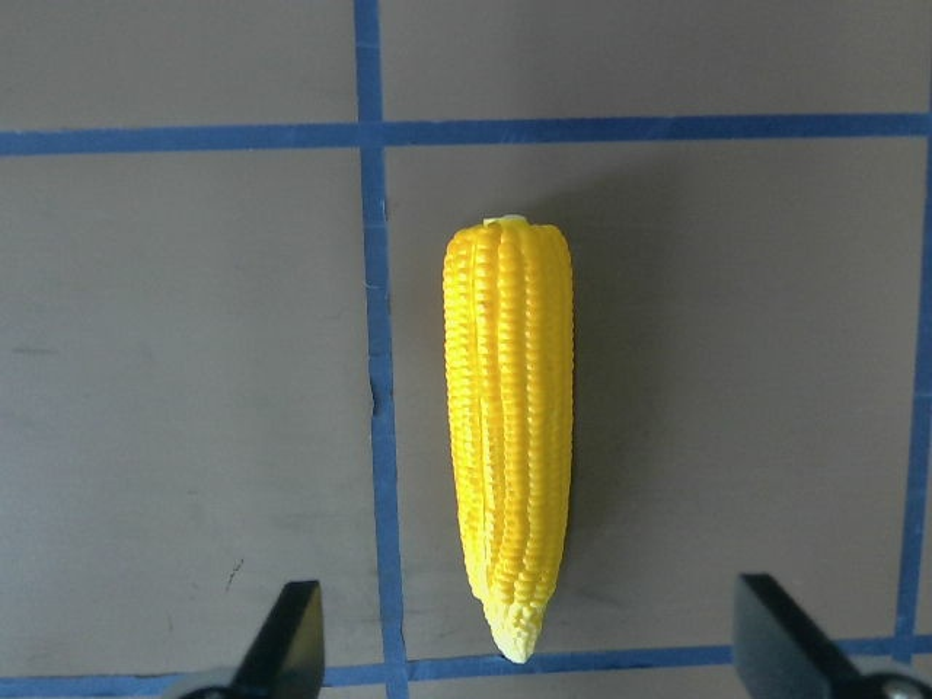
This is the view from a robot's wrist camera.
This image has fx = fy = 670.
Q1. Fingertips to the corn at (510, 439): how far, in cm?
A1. 10 centimeters

